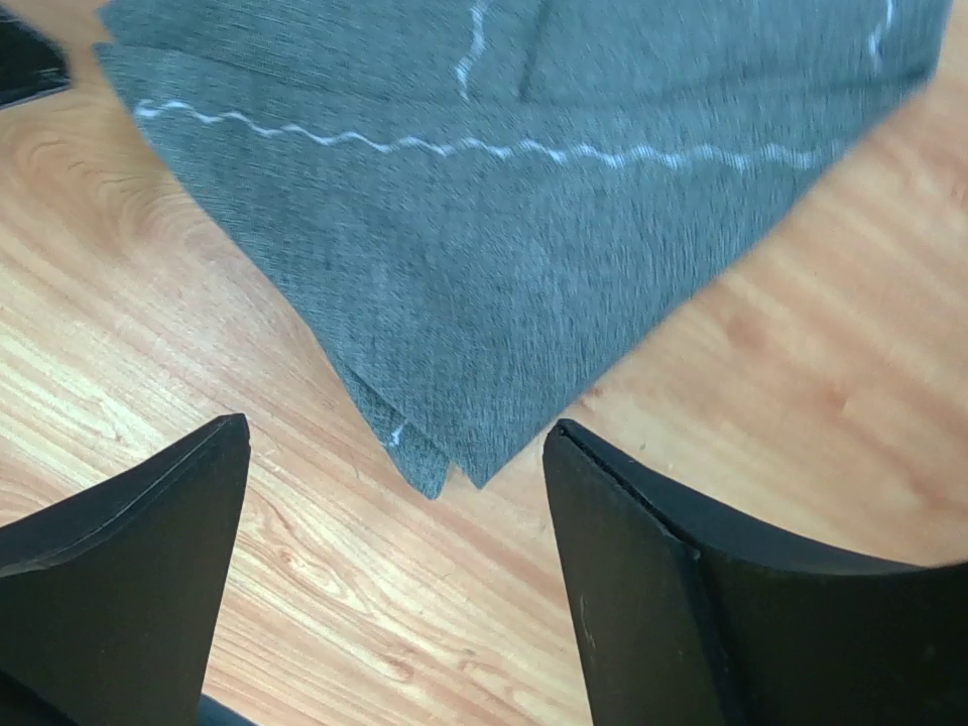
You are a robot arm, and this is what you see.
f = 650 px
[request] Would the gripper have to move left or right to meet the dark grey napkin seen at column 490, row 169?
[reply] Right, as far as I can tell.
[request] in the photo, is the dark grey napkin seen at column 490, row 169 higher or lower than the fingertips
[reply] In the photo, the dark grey napkin seen at column 490, row 169 appears higher than the fingertips.
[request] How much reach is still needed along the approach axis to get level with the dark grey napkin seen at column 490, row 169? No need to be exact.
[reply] About 15 cm.
